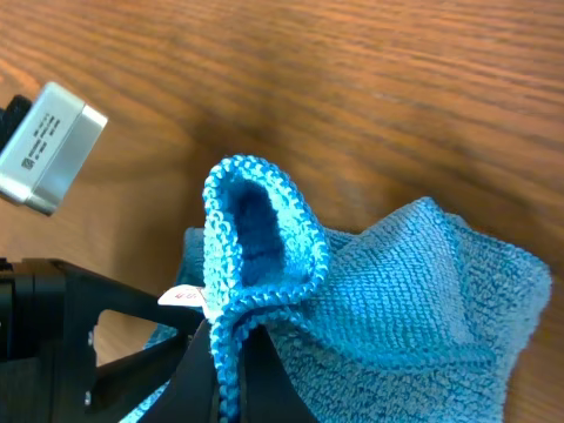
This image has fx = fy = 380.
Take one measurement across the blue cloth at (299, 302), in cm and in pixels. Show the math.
Real size ≈ 15.6 cm
Edge pixels: (178, 274), (515, 354)
Size in pixels = sqrt((515 - 178)^2 + (354 - 274)^2) = 346 px
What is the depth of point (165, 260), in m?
0.229
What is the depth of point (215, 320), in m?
0.079
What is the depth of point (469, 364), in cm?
14.0
